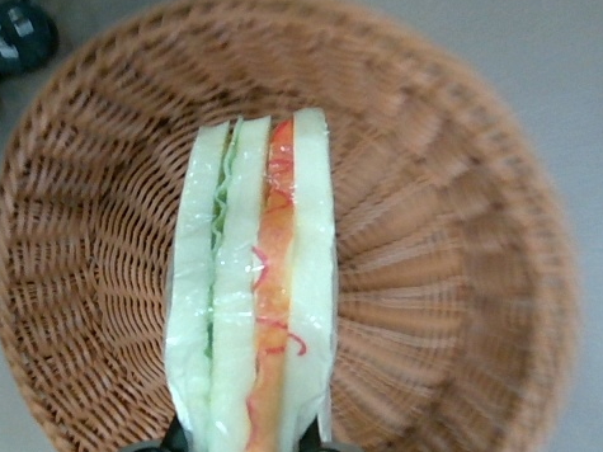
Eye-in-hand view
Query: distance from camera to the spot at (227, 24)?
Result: I'd say 21.6 cm.
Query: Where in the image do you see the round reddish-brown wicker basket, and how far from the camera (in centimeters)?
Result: (451, 268), 24.9 cm
